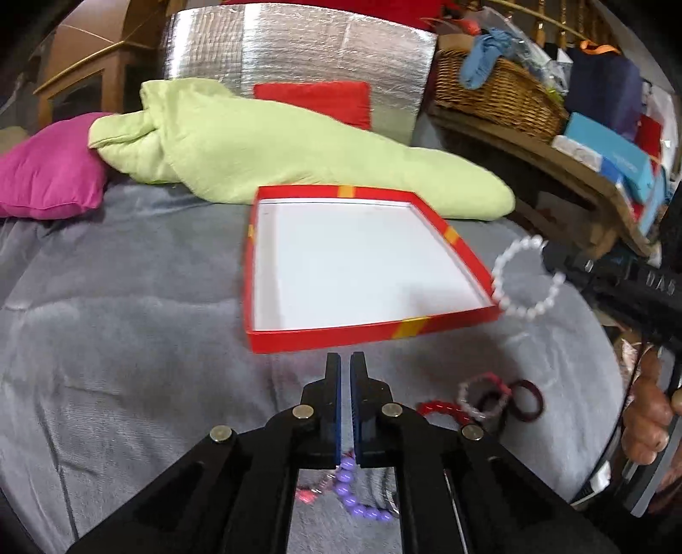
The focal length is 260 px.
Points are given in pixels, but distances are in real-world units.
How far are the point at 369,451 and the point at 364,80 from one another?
3.473 ft

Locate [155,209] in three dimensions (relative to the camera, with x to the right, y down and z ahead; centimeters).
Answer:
(-32.4, -14.5, 35.6)

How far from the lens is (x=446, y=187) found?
43.0 centimetres

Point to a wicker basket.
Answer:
(498, 93)

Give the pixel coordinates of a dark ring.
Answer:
(529,396)

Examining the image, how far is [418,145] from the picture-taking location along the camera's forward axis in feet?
3.175

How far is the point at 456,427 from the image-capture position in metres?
0.170

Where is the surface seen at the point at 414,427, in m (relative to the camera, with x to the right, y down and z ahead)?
(0.022, 0.041, 0.069)

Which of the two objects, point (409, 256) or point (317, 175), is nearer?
point (409, 256)

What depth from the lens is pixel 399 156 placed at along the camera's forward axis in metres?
0.415

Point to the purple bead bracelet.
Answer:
[344, 489]

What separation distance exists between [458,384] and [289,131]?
0.401 m

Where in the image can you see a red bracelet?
(439, 409)

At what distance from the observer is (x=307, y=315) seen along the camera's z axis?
0.763 ft

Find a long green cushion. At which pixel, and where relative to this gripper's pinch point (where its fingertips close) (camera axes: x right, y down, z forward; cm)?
(277, 162), offset (-9.6, -23.4, 22.7)

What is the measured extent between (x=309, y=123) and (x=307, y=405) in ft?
1.362

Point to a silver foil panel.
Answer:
(298,56)

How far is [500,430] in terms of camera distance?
0.169m

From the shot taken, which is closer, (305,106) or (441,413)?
(441,413)

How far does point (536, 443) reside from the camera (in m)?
0.160

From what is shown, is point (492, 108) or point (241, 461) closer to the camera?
point (241, 461)

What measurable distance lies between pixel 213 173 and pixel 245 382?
315 mm

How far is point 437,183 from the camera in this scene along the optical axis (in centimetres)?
42.6
